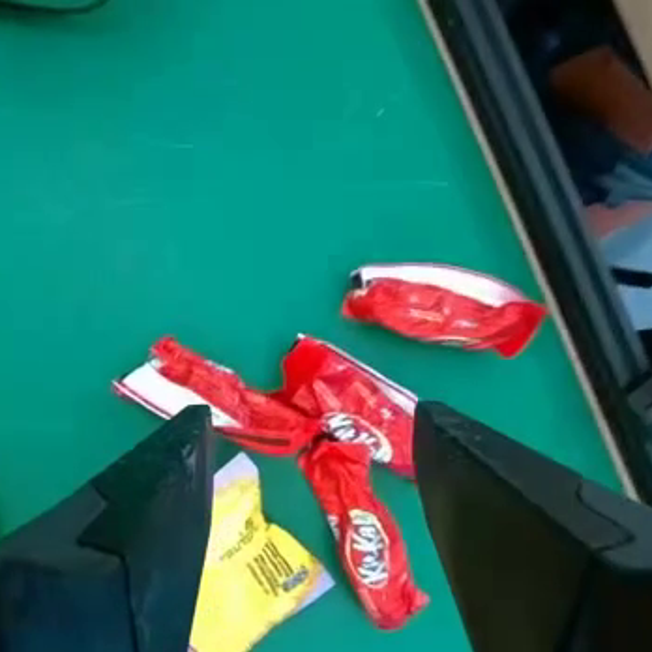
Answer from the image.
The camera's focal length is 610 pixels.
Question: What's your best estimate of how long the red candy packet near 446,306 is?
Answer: 8 centimeters

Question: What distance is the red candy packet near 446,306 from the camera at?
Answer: 27 centimeters

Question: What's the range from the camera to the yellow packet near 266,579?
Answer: 25 centimeters

